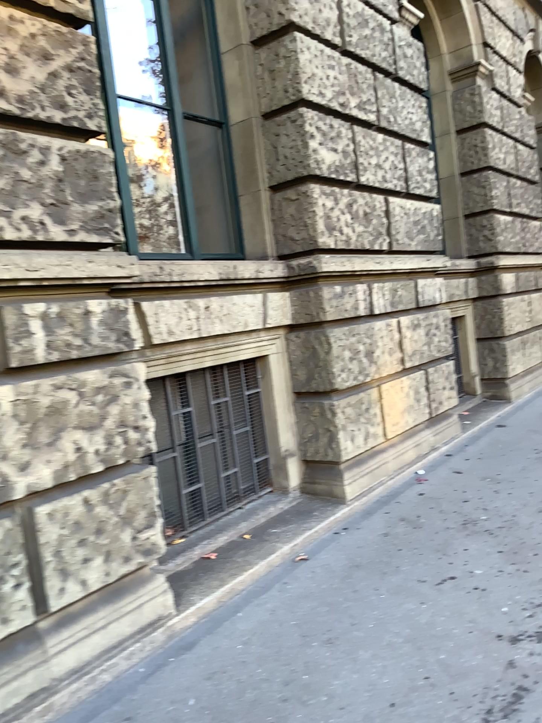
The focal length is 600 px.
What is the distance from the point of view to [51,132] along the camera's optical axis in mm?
2568

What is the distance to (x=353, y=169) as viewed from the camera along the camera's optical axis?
182 inches

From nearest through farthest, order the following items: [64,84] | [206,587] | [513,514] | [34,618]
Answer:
[34,618] → [64,84] → [206,587] → [513,514]

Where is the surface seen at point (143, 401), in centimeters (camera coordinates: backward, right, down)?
(-288, -61, 23)

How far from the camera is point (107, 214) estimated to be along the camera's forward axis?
281cm

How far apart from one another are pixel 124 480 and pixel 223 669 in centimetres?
93

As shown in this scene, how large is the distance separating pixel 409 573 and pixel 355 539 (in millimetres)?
546

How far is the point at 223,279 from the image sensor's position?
378 cm

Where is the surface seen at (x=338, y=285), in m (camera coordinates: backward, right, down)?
(-4.47, 0.52, -0.51)

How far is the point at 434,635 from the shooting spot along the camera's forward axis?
2678mm

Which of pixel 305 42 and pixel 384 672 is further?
pixel 305 42

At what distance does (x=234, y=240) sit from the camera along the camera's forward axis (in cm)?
448

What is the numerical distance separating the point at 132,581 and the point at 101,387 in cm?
93

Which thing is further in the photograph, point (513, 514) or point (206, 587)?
point (513, 514)

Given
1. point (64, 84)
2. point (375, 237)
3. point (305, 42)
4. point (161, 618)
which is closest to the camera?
point (64, 84)

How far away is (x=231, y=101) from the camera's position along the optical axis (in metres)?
4.33

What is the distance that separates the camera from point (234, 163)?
439 centimetres

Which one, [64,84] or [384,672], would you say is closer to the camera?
[384,672]

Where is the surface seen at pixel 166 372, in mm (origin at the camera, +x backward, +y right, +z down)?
(-3496, -603, 112)

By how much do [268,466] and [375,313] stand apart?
57.6 inches

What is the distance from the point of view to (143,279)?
3092mm

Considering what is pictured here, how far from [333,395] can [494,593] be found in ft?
5.88

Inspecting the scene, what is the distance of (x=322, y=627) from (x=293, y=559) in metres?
0.72
